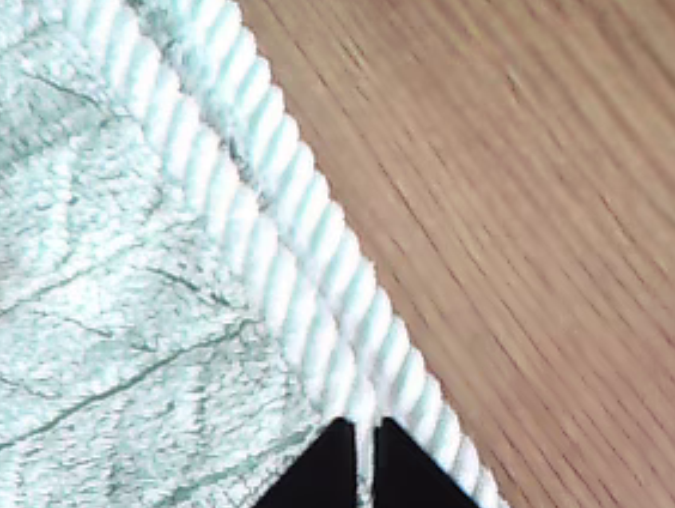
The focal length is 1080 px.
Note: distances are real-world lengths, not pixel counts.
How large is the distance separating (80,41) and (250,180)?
3.9 centimetres

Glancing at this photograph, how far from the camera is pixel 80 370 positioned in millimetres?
189

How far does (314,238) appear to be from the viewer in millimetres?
190

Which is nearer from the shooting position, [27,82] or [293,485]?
[293,485]

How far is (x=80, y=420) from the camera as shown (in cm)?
18.8

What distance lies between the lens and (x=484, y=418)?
0.195 metres

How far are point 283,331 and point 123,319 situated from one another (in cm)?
2.8

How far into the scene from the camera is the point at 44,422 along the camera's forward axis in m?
0.188

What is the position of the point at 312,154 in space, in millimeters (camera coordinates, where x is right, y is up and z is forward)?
(-5, 18, 193)

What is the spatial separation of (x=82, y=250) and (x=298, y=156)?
41 millimetres

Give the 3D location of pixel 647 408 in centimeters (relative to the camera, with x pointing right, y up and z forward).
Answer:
(5.5, -2.8, 19.4)

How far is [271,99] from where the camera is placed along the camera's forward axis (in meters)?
0.192

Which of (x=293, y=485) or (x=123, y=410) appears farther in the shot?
(x=123, y=410)

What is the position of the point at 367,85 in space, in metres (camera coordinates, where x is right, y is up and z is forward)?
(0.006, 0.031, 0.200)

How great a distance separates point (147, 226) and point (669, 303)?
0.310 feet

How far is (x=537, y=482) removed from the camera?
19.4 cm

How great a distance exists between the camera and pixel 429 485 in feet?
0.362

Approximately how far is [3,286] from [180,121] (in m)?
0.042

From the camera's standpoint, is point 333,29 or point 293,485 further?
point 333,29

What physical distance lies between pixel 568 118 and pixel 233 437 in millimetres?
84

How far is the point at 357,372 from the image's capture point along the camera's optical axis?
189 mm
